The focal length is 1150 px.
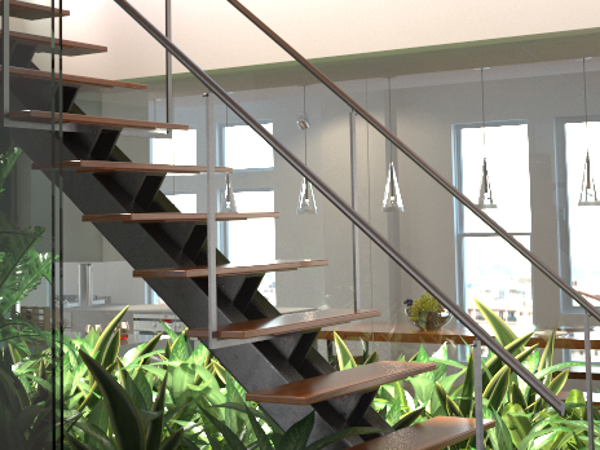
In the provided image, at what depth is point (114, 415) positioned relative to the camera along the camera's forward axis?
3.75m

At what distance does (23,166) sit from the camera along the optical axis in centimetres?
328

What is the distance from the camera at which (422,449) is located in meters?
3.19

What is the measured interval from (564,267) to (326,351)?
129cm

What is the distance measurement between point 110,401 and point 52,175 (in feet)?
2.90

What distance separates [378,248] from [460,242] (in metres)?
0.44

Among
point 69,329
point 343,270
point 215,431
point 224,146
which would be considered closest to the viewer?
point 215,431

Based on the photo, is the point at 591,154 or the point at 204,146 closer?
the point at 591,154

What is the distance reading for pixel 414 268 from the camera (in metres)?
2.86

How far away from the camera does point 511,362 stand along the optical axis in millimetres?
2721

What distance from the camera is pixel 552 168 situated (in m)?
5.00

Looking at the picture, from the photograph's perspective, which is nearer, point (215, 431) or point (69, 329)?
point (215, 431)

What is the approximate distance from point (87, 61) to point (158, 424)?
2.88 m

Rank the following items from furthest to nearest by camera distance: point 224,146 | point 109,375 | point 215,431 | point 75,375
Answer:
point 224,146 → point 75,375 → point 215,431 → point 109,375

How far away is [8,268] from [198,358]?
1.70 meters

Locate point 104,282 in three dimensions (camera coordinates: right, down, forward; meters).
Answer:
(-1.08, 0.31, 6.44)

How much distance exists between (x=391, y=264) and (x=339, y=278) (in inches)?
11.7

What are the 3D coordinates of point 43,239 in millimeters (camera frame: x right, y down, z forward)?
(-714, 39, 3240)

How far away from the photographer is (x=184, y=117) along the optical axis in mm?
6122

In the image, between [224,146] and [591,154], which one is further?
[224,146]

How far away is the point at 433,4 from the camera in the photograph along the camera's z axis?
16.9ft

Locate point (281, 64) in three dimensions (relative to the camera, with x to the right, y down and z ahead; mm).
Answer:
(-94, -802, 5677)

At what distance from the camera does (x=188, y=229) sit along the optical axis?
12.1 feet
